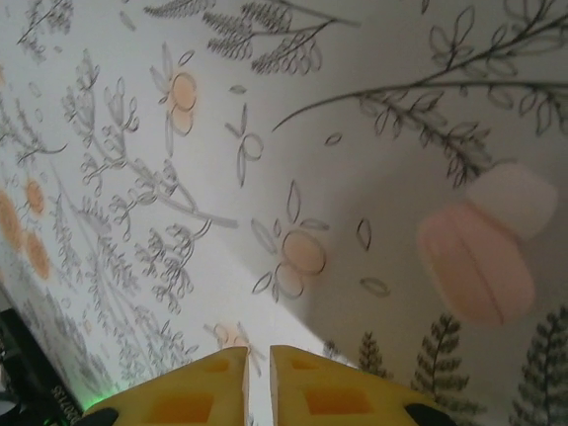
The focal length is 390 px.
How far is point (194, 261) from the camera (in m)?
0.128
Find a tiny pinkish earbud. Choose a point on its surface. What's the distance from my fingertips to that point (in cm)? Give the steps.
Where the fingertips would meet: at (259, 363), depth ≈ 9.3 cm
Tiny pinkish earbud: at (467, 241), depth ≈ 7.2 cm
Ahead = object depth - fingertip depth = 7.2 - 9.3 = -2.1 cm
Right of the fingertips ≈ 3.9 cm
Down from the fingertips ≈ -3.1 cm
Straight-line distance = √(ahead² + right² + down²) = √((-2.1)² + 3.9² + (-3.1)²) = 5.4 cm
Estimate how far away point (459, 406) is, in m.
0.081
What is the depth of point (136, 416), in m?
0.061
